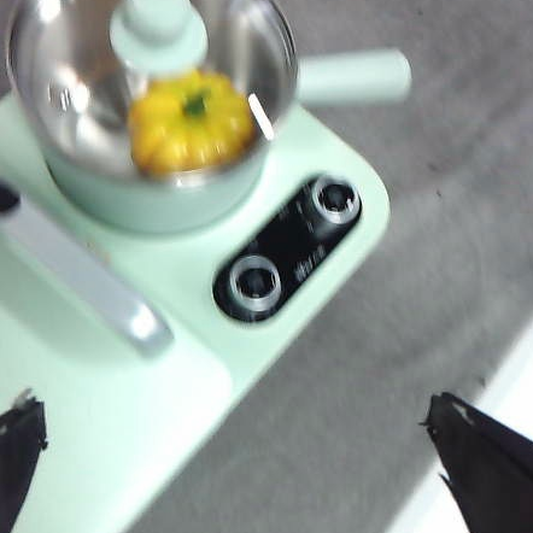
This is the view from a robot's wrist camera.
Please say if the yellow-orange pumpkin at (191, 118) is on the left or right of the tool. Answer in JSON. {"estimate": "left"}
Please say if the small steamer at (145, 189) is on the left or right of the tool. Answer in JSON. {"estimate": "left"}
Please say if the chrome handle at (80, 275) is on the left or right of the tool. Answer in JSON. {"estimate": "left"}
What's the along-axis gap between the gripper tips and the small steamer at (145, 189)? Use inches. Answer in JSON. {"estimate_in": 7.1}
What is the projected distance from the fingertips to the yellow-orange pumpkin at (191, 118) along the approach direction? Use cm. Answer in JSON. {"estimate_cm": 23.4}
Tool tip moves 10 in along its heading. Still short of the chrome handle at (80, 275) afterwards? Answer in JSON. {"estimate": false}
